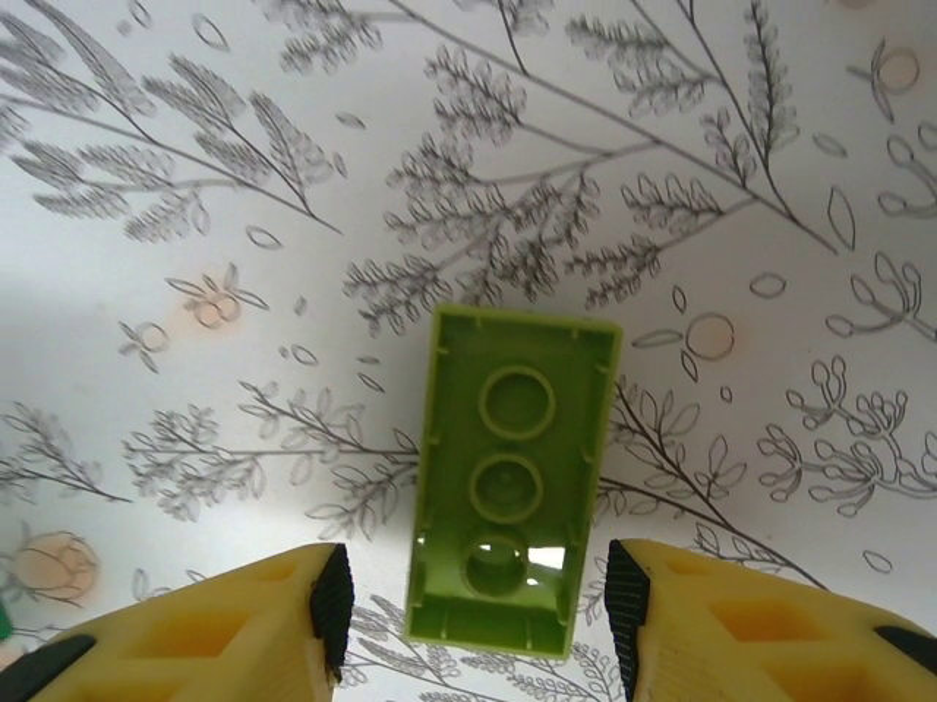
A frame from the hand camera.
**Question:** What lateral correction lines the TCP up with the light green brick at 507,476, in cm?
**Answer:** Right: 0.5 centimetres.

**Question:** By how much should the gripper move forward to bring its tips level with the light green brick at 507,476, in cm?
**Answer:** 0.7 centimetres.

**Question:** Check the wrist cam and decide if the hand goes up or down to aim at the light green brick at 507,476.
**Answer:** Up.

